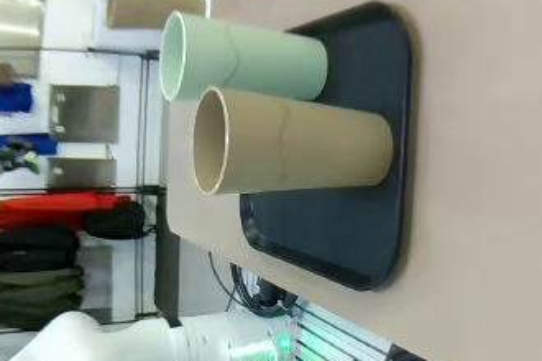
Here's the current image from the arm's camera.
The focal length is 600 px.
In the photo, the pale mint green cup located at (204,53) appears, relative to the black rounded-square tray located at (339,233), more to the left.
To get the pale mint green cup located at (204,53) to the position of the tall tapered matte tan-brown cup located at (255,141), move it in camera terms 50 mm to the right, 100 mm down and 82 mm back.
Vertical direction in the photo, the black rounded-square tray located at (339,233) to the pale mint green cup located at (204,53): up.
